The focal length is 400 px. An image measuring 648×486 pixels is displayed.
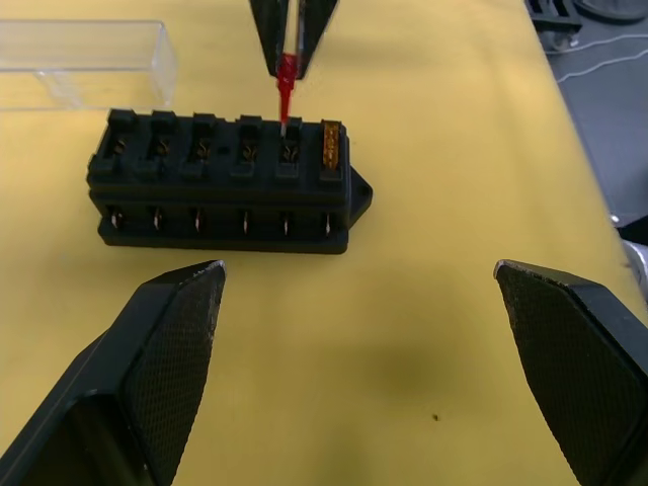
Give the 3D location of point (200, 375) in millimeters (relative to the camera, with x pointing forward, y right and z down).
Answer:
(84, -25, 28)

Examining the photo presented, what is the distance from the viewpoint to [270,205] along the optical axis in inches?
5.44

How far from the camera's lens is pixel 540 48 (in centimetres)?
23.6

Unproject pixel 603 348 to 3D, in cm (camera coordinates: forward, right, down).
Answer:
(6.3, 4.5, 1.7)

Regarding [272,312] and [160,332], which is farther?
[272,312]

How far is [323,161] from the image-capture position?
0.138 meters

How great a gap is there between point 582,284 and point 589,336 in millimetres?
12

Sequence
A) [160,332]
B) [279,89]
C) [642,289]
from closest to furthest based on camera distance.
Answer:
[160,332], [279,89], [642,289]

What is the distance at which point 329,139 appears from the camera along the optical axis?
14.0cm

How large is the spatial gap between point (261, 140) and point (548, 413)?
119mm

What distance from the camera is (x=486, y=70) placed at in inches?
8.72

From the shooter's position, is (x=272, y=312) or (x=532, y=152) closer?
(x=272, y=312)

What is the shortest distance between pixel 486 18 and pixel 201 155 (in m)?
0.213

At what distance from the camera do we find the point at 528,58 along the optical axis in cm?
23.0

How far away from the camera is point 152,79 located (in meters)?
0.189

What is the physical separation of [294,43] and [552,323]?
99 millimetres

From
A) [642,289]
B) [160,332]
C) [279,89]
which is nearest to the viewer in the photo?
[160,332]

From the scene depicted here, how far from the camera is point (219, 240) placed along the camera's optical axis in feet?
0.478

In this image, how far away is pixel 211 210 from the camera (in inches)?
5.56

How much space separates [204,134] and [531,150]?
0.150 meters

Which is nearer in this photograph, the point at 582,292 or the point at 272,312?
the point at 582,292

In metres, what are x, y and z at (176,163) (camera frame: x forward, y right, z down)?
(0.140, -0.051, -0.028)
